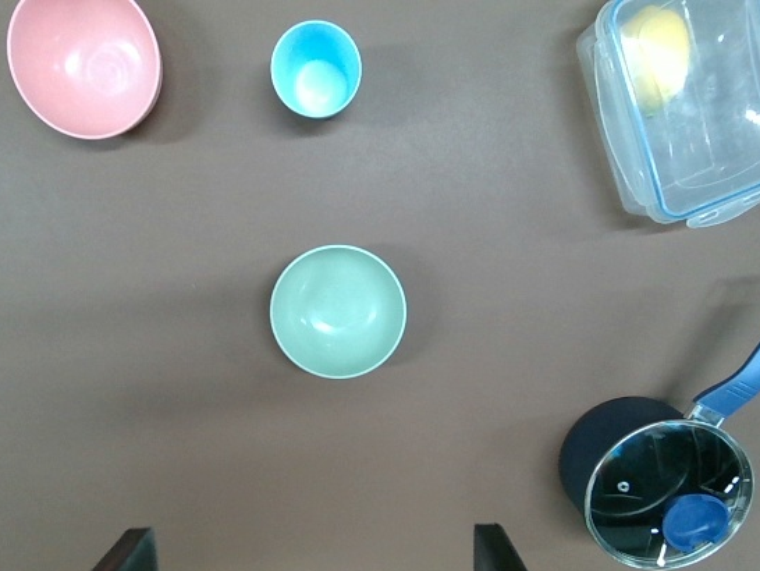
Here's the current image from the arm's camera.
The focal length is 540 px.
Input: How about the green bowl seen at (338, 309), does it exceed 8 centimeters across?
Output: yes
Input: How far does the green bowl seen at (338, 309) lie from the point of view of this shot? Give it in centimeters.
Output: I'd say 57.5 centimeters.
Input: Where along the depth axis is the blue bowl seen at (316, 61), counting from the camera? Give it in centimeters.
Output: Approximately 52.1 centimeters.
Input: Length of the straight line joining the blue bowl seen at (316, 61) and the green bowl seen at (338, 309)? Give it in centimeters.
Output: I get 24.6 centimeters.
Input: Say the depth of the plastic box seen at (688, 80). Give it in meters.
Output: The depth is 0.507 meters.
